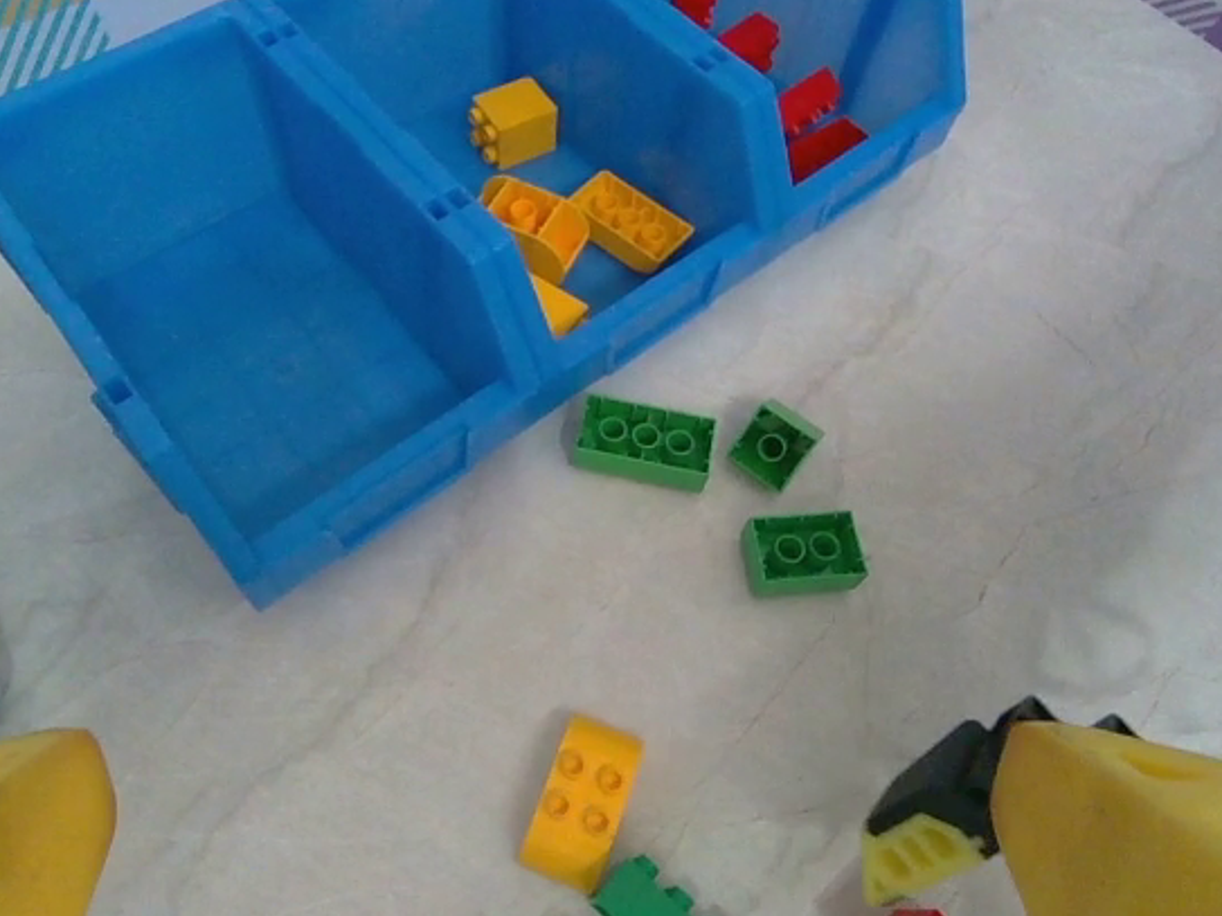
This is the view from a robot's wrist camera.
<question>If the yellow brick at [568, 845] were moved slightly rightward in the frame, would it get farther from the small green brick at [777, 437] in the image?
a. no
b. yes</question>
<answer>a</answer>
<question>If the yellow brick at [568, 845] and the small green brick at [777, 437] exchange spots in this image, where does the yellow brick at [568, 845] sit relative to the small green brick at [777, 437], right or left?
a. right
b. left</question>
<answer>a</answer>
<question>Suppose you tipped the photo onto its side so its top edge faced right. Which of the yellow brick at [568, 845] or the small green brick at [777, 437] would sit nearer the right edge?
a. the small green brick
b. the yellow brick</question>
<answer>a</answer>
